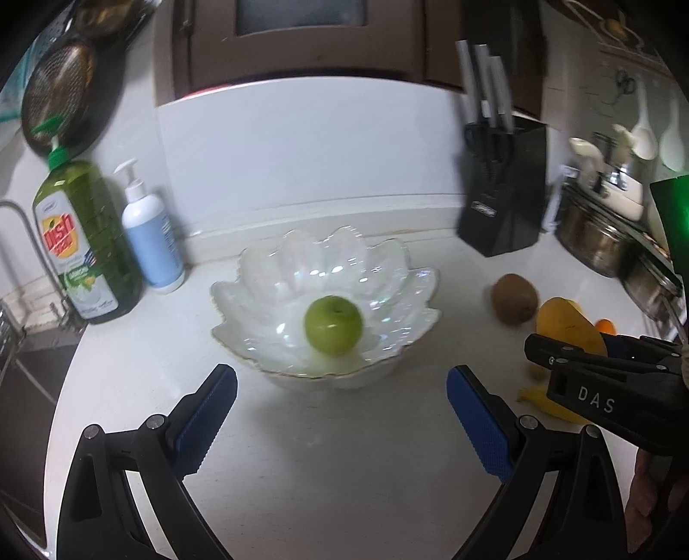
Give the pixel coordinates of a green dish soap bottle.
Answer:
[82, 241]

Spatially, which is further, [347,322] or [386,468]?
[347,322]

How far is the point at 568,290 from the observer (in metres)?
0.308

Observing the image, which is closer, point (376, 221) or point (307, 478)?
point (307, 478)

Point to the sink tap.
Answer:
(36, 236)

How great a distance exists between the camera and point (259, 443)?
17.2 centimetres

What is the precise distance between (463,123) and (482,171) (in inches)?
3.81

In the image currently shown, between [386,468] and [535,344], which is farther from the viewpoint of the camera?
[386,468]

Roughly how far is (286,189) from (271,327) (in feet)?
0.678

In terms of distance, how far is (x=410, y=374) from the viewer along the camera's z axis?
221mm

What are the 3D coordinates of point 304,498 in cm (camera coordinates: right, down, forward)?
(-2.5, 14.1, 14.1)

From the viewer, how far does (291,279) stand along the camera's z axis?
288 mm

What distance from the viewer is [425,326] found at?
18.5 cm

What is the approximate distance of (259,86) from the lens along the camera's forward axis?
24.7cm

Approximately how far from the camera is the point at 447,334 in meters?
0.256

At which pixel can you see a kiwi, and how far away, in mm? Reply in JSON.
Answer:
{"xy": [515, 298], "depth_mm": 240}

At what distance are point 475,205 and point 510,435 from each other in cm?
39.2

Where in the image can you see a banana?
[547,405]

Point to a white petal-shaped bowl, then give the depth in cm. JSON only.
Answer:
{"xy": [267, 276], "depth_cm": 27.2}

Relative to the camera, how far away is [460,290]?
311 mm

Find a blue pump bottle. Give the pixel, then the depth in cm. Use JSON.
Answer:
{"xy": [151, 237], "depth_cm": 25.6}

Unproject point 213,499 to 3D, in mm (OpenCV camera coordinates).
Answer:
(-92, 149, 130)

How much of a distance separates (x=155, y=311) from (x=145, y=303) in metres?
0.036
